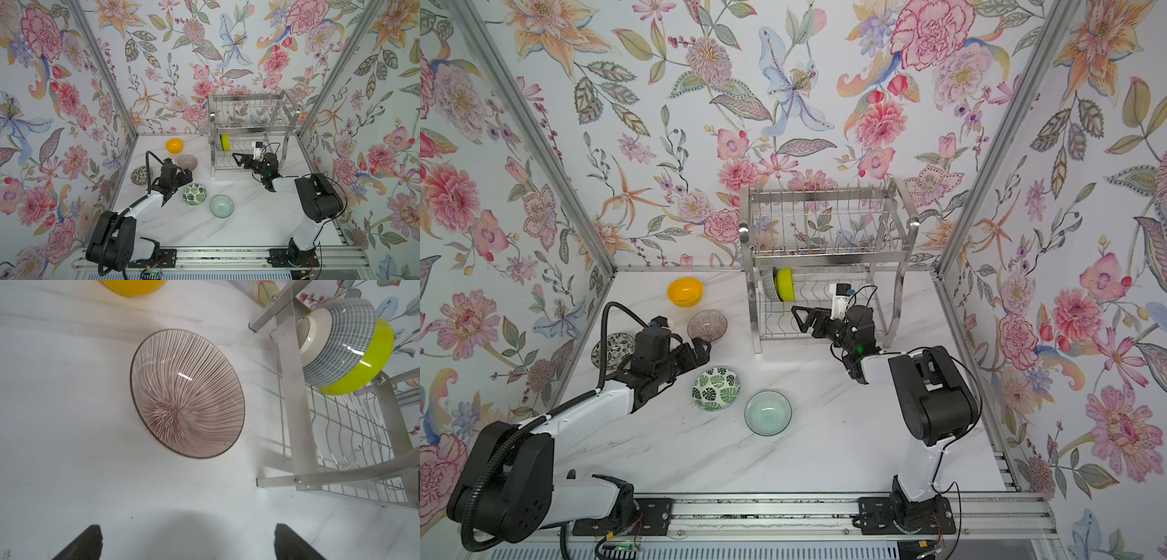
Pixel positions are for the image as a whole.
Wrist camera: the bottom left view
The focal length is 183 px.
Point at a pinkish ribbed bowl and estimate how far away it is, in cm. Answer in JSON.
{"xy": [187, 394], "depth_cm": 21.0}
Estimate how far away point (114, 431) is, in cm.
17.8
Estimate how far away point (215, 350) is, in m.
0.188
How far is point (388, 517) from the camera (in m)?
0.403
